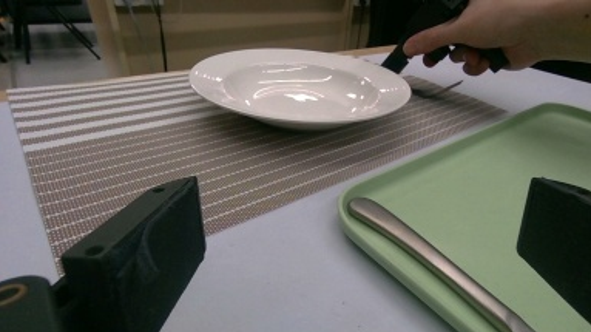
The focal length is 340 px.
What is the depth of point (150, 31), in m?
1.318
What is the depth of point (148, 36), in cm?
132.7
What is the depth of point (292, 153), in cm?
27.7
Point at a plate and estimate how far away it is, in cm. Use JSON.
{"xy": [300, 88], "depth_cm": 38.3}
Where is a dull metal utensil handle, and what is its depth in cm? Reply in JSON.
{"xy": [368, 212], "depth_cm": 20.7}
